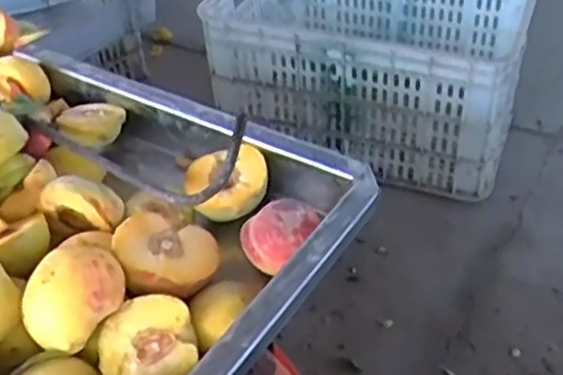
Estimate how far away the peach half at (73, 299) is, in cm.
44.6
